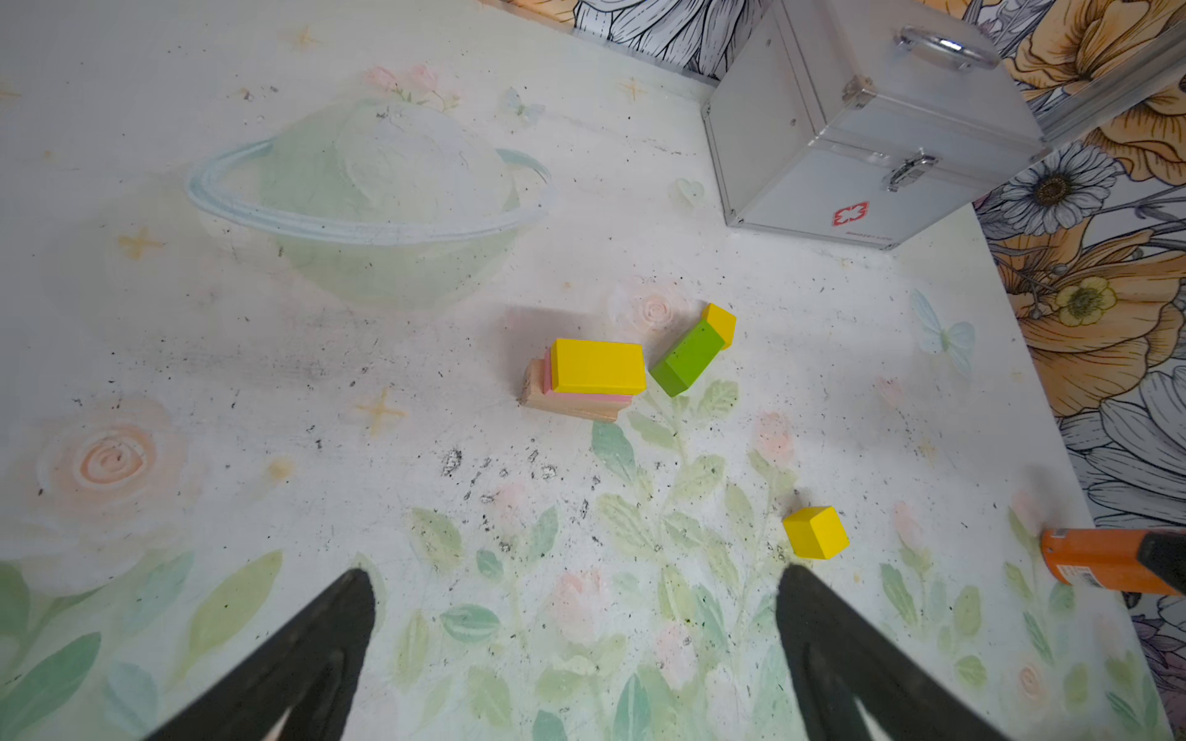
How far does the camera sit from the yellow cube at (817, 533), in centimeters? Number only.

33.0

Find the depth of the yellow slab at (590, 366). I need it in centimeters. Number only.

26.6

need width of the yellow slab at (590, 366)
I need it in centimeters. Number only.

3.2

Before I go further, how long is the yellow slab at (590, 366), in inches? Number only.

2.5

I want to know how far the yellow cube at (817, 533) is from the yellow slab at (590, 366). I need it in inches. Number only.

9.1

